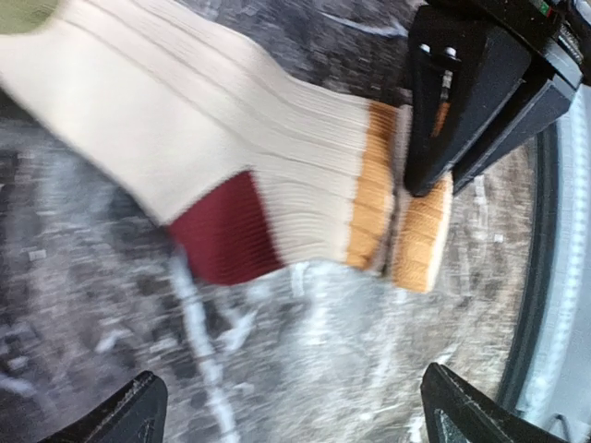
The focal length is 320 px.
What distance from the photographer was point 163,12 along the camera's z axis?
107 mm

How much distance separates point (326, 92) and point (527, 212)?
0.174 meters

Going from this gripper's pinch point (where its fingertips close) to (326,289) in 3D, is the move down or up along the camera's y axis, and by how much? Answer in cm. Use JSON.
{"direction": "up", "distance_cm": 2.5}

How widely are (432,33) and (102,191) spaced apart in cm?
14.4

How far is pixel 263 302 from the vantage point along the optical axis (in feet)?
0.424

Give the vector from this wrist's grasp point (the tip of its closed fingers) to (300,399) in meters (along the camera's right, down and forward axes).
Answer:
(0.004, 0.031, 0.044)

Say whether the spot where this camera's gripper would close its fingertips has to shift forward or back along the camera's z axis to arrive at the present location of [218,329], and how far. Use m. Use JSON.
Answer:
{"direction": "forward", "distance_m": 0.031}

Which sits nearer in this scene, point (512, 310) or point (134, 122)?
point (134, 122)

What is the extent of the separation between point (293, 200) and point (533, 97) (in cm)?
10.0

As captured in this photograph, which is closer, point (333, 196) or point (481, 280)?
point (333, 196)

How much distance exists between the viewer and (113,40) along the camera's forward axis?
10.0 centimetres

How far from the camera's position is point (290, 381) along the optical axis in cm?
13.5

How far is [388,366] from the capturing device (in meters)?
0.151

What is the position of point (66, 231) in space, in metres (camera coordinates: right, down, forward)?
(-0.087, 0.003, 0.104)

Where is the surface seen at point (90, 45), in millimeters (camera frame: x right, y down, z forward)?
(-80, -71, 97)

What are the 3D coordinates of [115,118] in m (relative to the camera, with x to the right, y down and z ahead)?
(-0.064, -0.039, 0.102)

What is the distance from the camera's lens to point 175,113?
0.353ft

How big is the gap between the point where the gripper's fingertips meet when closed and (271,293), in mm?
46

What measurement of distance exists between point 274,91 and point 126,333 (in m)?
0.114

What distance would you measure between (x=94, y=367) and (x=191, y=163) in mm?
96

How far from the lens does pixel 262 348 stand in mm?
130

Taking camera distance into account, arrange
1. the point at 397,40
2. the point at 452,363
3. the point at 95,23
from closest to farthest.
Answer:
1. the point at 95,23
2. the point at 397,40
3. the point at 452,363

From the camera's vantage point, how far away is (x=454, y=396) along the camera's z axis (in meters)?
0.070

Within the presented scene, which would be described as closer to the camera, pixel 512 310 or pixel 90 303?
pixel 90 303

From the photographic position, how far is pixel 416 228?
123 millimetres

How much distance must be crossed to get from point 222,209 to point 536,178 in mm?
226

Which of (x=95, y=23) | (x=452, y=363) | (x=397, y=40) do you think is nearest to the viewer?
(x=95, y=23)
